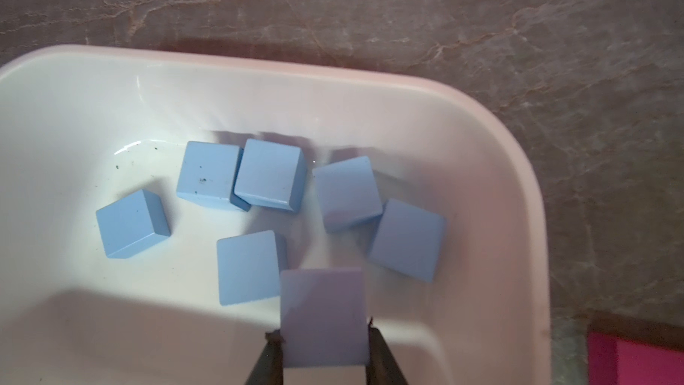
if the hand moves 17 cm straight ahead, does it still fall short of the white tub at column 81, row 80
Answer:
nope
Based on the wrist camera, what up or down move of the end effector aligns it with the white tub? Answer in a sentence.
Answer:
The end-effector-frame vertical offset from the gripper line to the white tub comes out to 8.3 cm up.
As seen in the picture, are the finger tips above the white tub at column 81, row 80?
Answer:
Nope.
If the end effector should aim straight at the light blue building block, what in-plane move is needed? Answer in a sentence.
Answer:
Centering the claw on the light blue building block means moving it 0.1 cm to the right and 1.7 cm up.
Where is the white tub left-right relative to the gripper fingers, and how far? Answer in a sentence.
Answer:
The TCP must translate sideways to align with the white tub, by 11.8 cm to the left.
